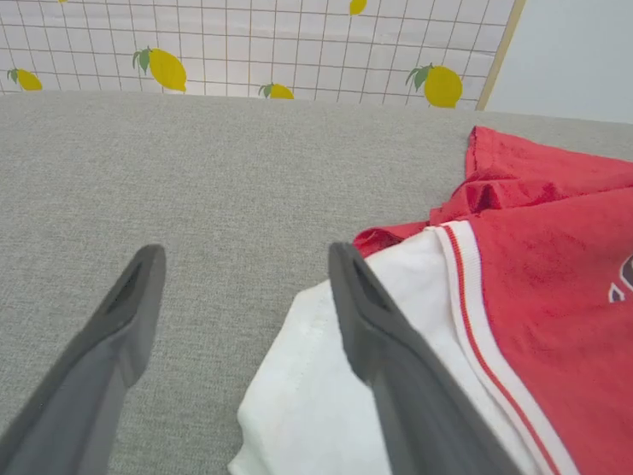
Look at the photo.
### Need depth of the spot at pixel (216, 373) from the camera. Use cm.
17.6 cm

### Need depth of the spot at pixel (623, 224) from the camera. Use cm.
22.7 cm

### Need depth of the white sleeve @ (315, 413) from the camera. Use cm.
16.5 cm

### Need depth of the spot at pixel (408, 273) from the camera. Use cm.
19.4 cm

